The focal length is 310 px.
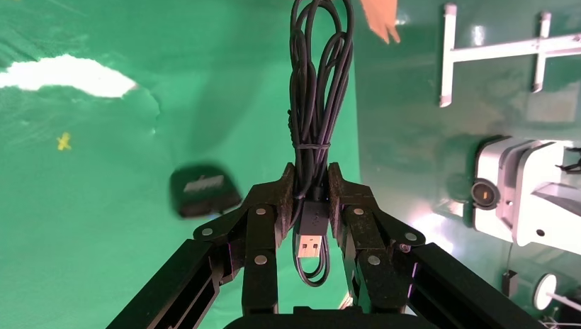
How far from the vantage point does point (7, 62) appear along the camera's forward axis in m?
0.256

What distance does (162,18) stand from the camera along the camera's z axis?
0.990ft

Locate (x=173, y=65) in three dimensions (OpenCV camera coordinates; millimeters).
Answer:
(-119, -101, 314)

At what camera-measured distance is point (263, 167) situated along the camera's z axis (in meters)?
0.384

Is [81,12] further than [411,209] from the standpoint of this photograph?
No

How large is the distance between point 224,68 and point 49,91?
0.162 metres

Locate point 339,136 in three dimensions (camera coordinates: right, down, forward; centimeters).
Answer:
(6.7, -3.9, 42.7)

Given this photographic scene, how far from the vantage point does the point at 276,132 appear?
383 millimetres

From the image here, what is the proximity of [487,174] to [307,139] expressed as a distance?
1.868 ft

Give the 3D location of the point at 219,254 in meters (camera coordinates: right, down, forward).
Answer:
(-0.022, 0.028, 0.097)

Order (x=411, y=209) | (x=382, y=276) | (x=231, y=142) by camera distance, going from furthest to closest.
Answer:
1. (x=411, y=209)
2. (x=231, y=142)
3. (x=382, y=276)

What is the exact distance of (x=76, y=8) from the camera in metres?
0.270

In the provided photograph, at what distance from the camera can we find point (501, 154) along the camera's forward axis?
0.545 metres

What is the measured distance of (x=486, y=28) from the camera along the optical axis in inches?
20.86

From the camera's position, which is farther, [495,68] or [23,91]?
[495,68]

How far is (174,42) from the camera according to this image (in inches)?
12.22

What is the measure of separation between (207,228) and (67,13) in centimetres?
28.1

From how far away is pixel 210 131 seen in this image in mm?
343

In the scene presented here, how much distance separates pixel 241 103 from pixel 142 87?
104 mm

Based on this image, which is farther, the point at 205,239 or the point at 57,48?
the point at 57,48

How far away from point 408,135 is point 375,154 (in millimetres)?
71

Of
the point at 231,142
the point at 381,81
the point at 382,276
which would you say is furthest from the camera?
the point at 381,81

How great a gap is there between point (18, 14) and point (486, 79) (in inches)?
25.72
